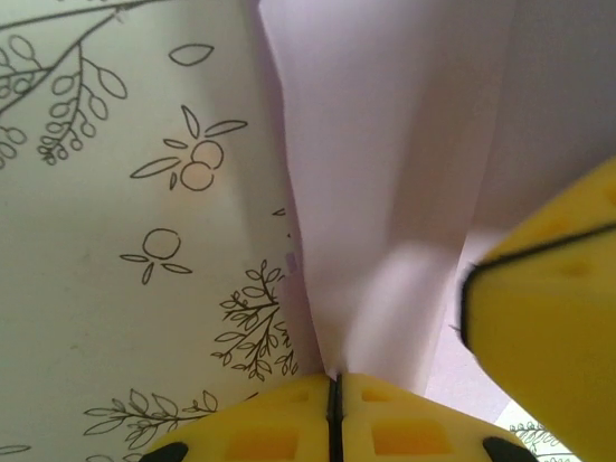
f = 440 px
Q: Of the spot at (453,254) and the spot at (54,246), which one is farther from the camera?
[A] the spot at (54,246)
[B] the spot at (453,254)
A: B
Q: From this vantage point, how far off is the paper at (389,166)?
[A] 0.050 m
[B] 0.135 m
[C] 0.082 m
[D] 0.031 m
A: C
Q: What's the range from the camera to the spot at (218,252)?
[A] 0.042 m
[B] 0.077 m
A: B
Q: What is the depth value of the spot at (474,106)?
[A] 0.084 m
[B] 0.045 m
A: A
